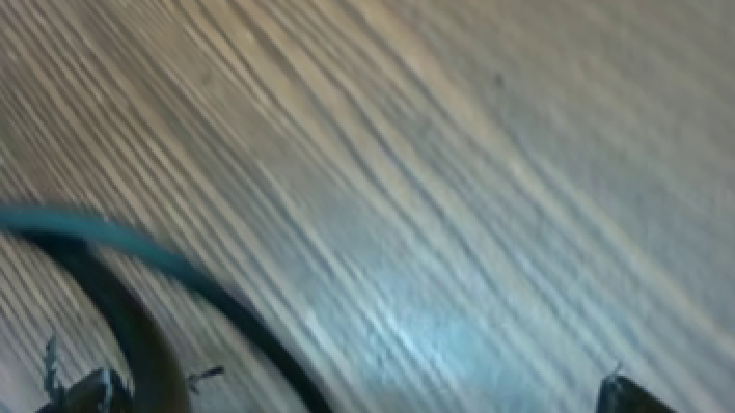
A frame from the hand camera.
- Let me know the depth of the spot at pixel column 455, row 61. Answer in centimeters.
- around 22.5cm
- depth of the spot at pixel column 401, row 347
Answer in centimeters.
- around 20.0cm
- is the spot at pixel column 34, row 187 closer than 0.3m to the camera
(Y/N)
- Y
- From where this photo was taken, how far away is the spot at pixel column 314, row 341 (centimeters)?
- around 20.1cm
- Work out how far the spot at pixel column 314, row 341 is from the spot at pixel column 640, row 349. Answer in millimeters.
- around 95mm
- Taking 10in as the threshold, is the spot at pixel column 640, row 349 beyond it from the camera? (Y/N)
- N
